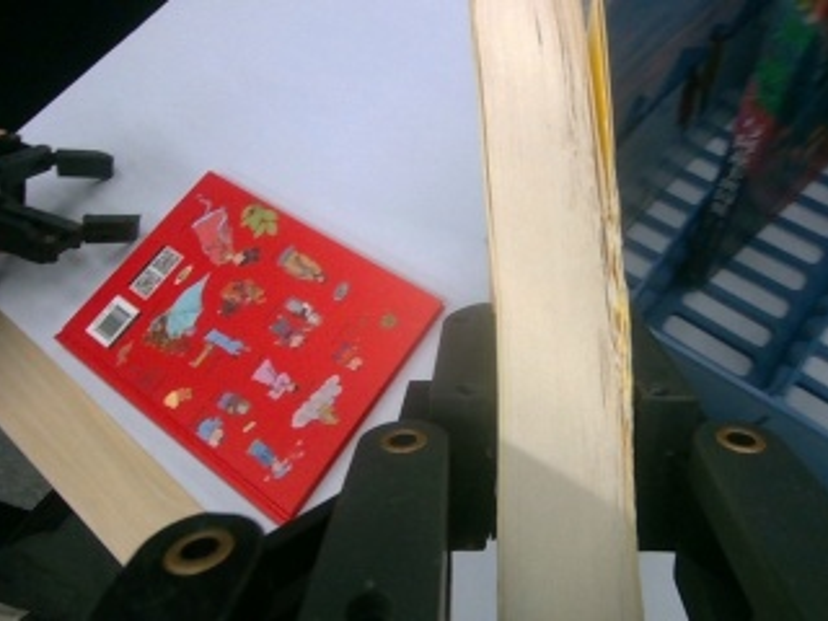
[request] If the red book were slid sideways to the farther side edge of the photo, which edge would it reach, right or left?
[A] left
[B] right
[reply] B
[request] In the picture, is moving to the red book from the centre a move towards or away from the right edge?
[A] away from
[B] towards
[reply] A
